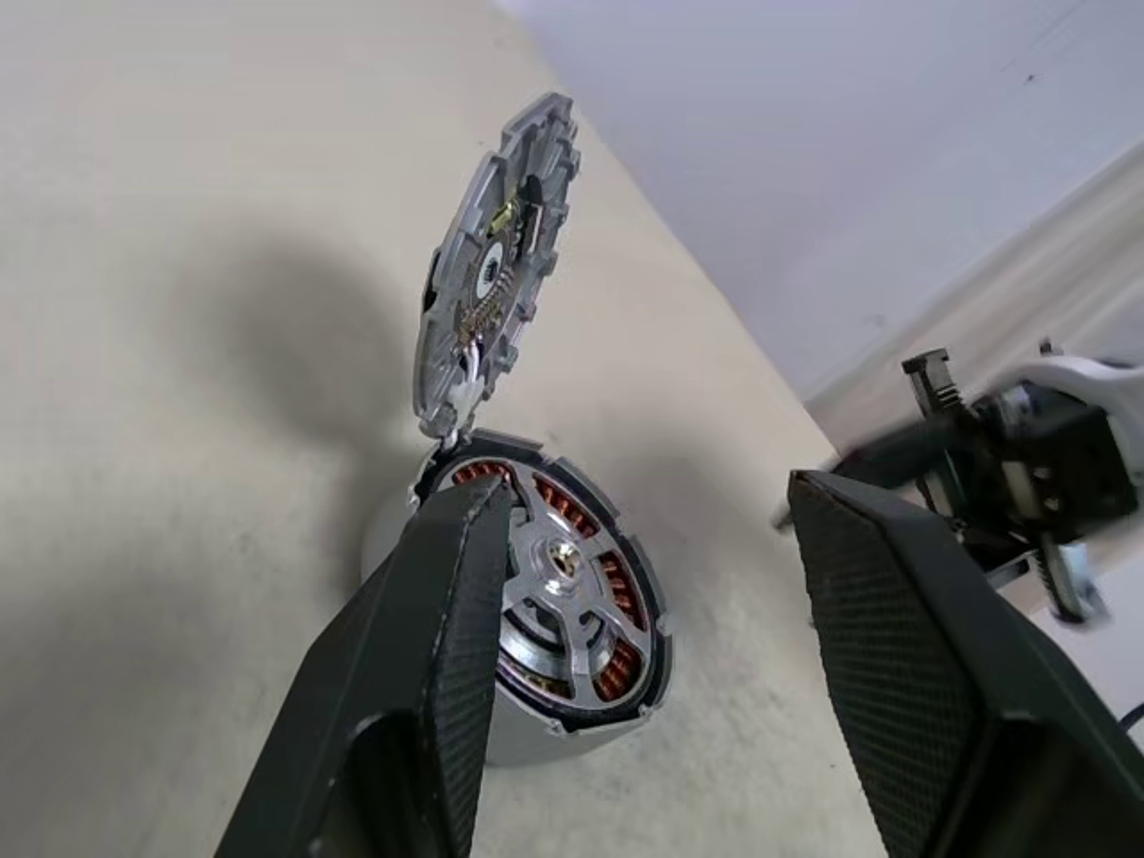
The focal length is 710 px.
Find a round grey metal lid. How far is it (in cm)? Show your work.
Position in the image: (494, 258)
Edges: (423, 431), (561, 97)
Apparent size = √((561 - 423)² + (431 - 97)²) = 361 px
True size ≈ 8.9 cm
Depth = focal length × true size / apparent size = 710 × 8.9 / 361 = 17.5 cm
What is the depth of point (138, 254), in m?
0.20
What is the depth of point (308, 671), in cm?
6.7
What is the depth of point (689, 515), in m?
0.33
